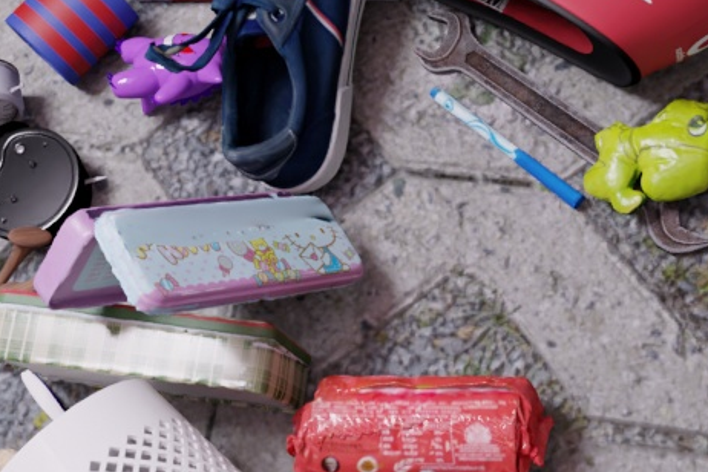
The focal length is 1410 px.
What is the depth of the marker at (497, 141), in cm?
102.5
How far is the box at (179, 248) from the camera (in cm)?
92.5
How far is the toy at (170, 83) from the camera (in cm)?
108.9
